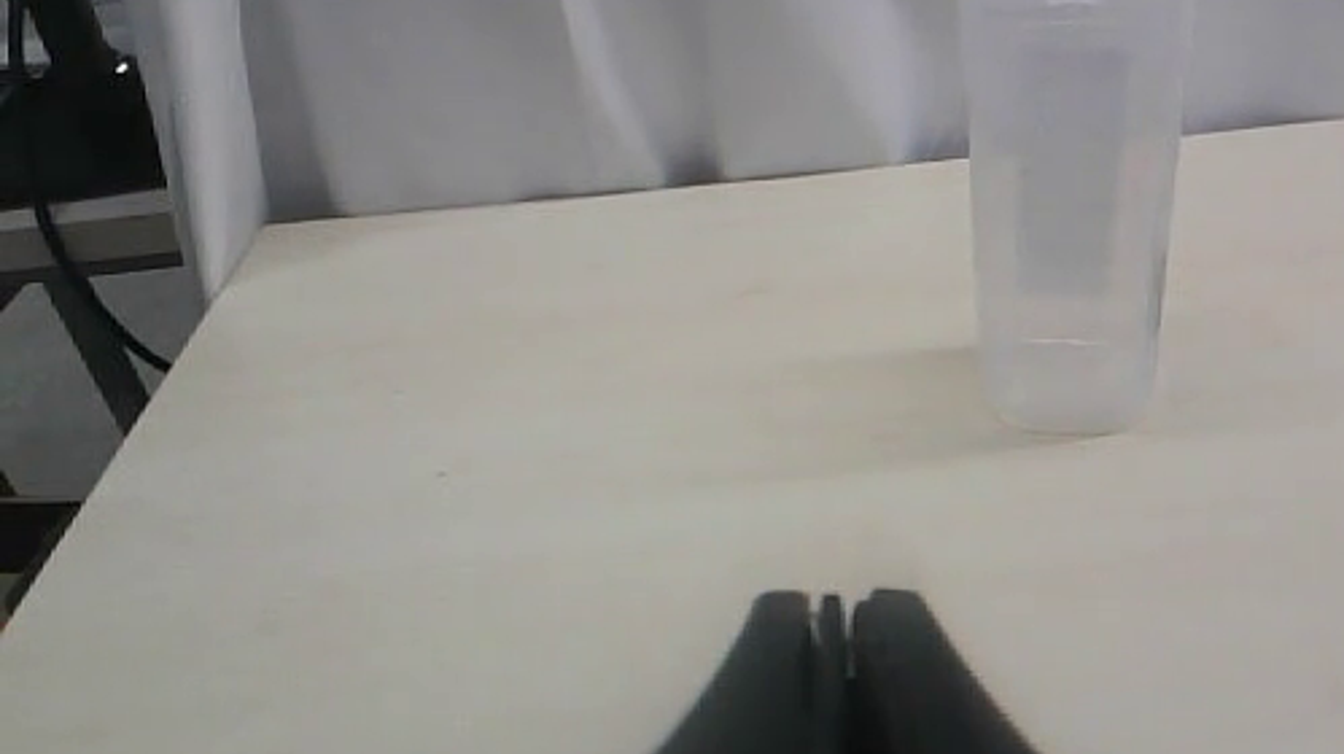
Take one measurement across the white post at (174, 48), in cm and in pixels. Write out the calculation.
Actual size ≈ 4.6 cm
Edges: (137, 57), (241, 33)
Apparent size = √((241 - 137)² + (57 - 33)²) = 107 px
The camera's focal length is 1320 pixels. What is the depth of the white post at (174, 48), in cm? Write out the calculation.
Distance from the camera = focal length × actual size / apparent size = 1320 × 4.6 / 107 = 56.7 cm
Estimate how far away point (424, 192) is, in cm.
66.3
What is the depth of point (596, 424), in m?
0.495
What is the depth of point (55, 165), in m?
0.706
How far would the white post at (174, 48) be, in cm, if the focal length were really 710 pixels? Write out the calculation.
Distance from the camera = focal length × actual size / apparent size = 710 × 4.6 / 107 = 30.5 cm
